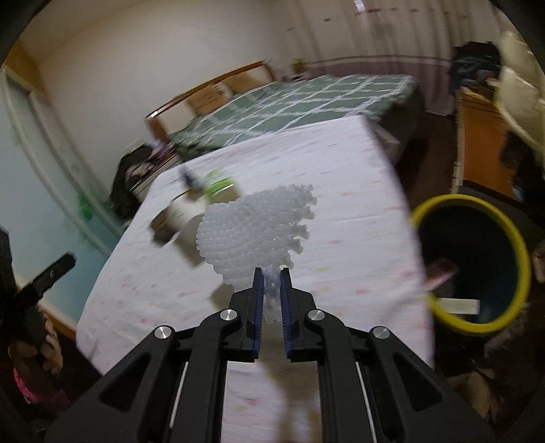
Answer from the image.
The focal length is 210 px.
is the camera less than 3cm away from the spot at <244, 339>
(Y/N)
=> N
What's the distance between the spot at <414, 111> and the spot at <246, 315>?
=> Just about 1899mm.
